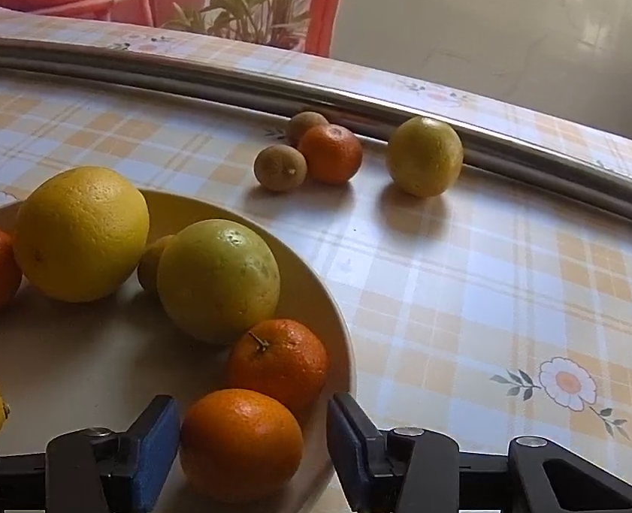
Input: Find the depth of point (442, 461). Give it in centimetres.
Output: roughly 9 centimetres
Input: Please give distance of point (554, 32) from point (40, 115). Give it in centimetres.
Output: roughly 128 centimetres
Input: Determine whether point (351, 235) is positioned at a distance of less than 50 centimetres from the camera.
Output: yes
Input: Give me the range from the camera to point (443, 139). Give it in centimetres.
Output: roughly 31 centimetres
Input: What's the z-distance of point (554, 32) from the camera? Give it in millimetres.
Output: roughly 1246 millimetres
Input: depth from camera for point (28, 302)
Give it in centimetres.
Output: roughly 22 centimetres
